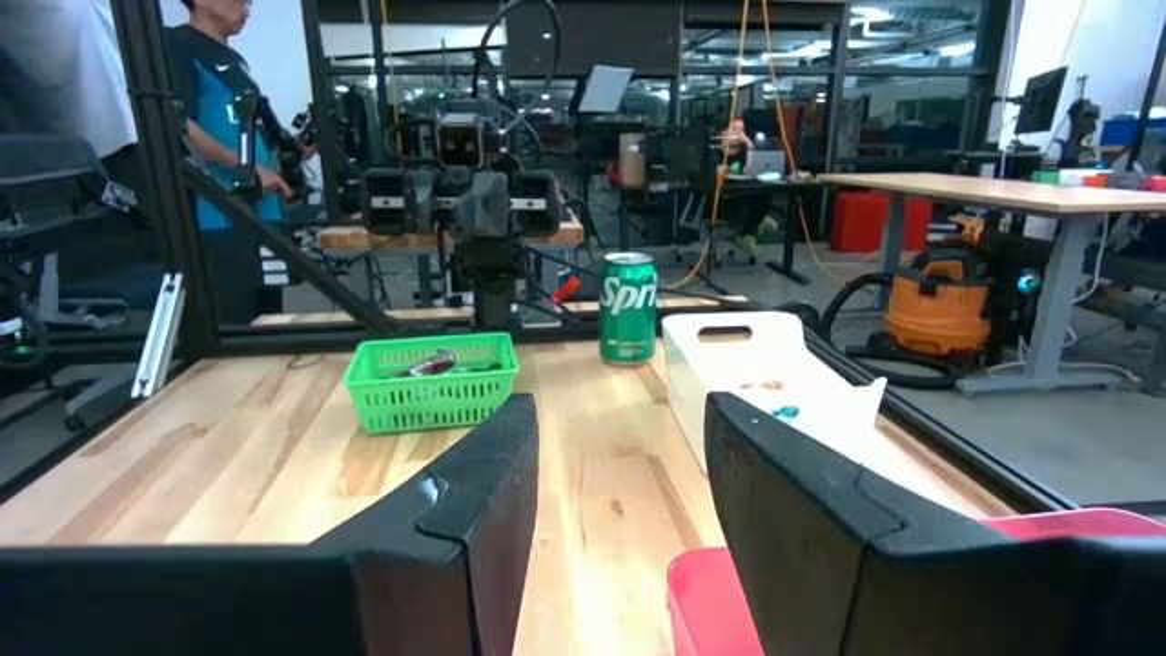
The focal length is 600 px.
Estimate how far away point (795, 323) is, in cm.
58.1
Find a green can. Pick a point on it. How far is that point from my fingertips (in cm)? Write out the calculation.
Where the fingertips would meet: pixel (636, 424), depth ≈ 10.9 cm
Green can: pixel (629, 272), depth ≈ 64.6 cm
Ahead = object depth - fingertip depth = 64.6 - 10.9 = 53.7 cm
Right of the fingertips ≈ 4.5 cm
Down from the fingertips ≈ -7.3 cm
Total distance = sqrt(ahead^2 + right^2 + down^2) = sqrt(53.7^2 + 4.5^2 + (-7.3)^2) = 54.4 cm
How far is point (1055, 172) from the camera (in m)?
2.907
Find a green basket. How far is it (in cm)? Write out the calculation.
Position in the image: (447, 399)
Edge pixels: (349, 389), (514, 376)
Apparent size = sqrt((514 - 349)^2 + (389 - 376)^2) = 166 px
Actual size ≈ 14.1 cm
Distance = focal length * actual size / apparent size = 600 * 14.1 / 166 = 51.0 cm
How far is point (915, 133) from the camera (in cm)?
481.1
